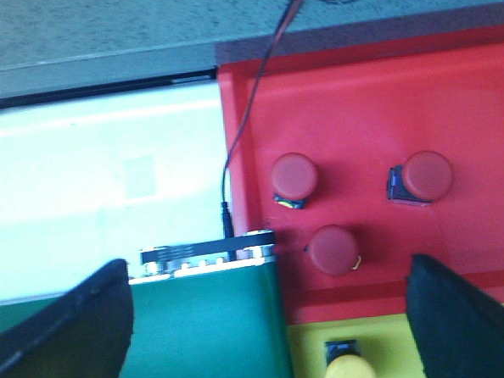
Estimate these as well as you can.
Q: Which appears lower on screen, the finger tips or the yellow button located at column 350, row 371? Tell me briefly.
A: In the frame, the yellow button located at column 350, row 371 appears lower than the finger tips.
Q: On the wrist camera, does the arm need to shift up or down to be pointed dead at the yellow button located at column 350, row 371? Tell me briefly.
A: Down in the wrist-cam view.
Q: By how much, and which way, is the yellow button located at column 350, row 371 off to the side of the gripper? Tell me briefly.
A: Approximately 5.3 cm right.
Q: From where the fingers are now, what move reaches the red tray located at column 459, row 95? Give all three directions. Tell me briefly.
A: Move 17.7 cm right, 0.1 cm up and 30.8 cm forward.
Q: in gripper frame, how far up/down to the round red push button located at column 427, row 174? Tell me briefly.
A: Go 4.0 cm down.
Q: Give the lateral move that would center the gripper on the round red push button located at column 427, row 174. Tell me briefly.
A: About 11.5 cm right, I think.
